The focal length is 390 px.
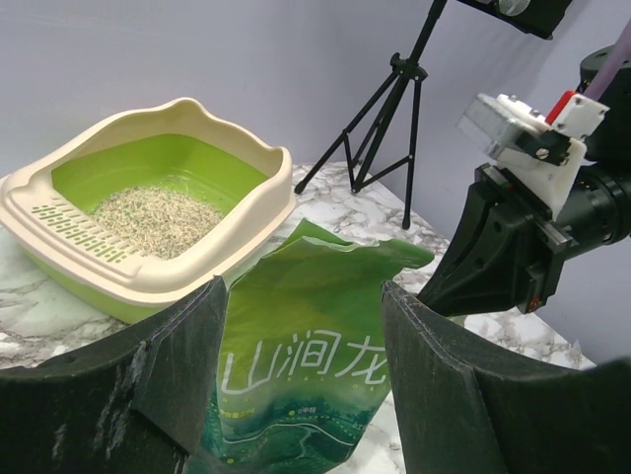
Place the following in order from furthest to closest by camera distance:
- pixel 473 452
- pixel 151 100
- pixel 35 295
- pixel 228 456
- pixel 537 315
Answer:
pixel 537 315 > pixel 151 100 > pixel 35 295 > pixel 228 456 > pixel 473 452

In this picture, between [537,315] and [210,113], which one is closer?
[210,113]

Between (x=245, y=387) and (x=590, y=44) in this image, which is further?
(x=590, y=44)

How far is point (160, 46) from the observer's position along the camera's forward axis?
22.61 inches

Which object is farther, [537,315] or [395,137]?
[395,137]

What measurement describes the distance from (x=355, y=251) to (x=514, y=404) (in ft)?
0.487

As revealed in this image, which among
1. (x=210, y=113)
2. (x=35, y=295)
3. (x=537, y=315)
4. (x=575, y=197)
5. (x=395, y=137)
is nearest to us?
(x=575, y=197)

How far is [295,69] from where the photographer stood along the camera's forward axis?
2.456 feet

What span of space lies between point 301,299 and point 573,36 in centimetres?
74.9

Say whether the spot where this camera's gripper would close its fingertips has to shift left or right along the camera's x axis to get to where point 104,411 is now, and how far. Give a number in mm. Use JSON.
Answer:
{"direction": "left", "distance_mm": 31}

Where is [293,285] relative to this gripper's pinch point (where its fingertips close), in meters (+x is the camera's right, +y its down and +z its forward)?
(-0.008, 0.006, 0.069)

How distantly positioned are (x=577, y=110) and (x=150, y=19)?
0.569 meters

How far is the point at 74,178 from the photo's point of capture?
52.7 centimetres

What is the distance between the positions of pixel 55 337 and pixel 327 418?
0.318m

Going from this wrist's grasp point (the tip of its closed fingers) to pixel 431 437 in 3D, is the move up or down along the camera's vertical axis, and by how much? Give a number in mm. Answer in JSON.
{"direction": "down", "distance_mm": 25}

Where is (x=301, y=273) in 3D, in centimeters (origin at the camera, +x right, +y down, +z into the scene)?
(-0.9, 1.7, 21.1)

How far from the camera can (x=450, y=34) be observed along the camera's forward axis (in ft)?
2.697

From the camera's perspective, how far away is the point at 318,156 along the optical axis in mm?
960

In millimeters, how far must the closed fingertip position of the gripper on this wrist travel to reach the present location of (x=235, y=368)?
127

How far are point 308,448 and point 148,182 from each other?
0.516 metres

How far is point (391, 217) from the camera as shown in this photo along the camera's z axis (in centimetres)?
87.3

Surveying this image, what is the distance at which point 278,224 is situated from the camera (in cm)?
57.0

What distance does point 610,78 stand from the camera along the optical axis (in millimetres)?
217

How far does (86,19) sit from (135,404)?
0.593 metres

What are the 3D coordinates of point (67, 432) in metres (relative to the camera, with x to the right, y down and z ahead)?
(-0.038, 0.029, 0.059)

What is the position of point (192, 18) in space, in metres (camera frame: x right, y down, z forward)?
(-0.189, -0.336, 0.575)

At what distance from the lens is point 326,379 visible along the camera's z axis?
27.7 cm
